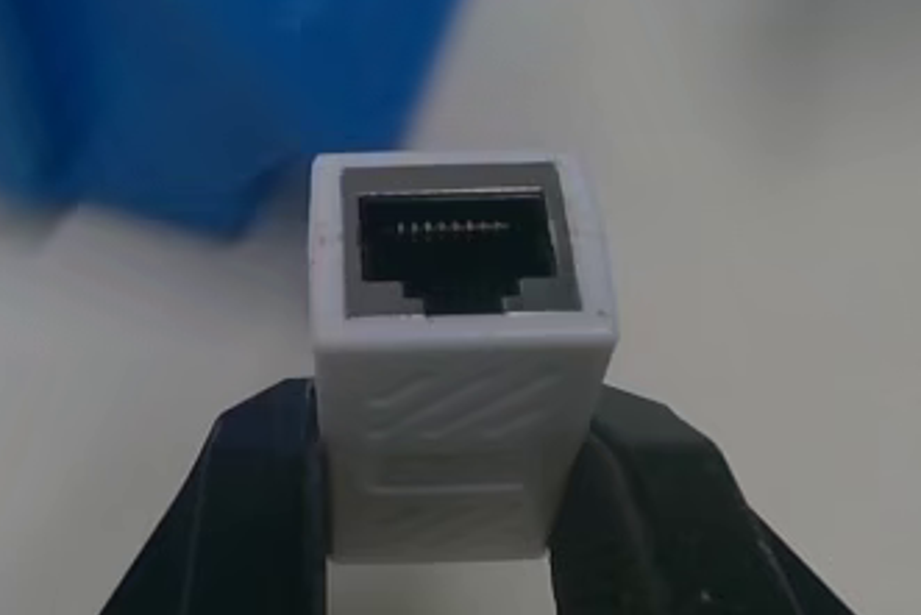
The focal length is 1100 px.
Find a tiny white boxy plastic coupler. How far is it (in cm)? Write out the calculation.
Location: (457, 352)
Edge pixels: (315, 357), (610, 357)
Span in pixels = 610 − 315 = 295 px
Actual span ≈ 2.1 cm
Depth = focal length × actual span / span in pixels = 1100 × 2.1 / 295 = 7.8 cm
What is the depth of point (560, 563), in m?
0.09
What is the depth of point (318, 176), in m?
0.08
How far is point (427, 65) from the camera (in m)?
0.17
